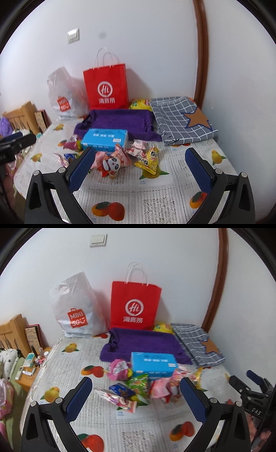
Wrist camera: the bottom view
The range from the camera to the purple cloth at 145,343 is 512 mm.
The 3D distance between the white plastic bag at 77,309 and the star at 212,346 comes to 741 mm.
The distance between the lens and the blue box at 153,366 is 321 mm.
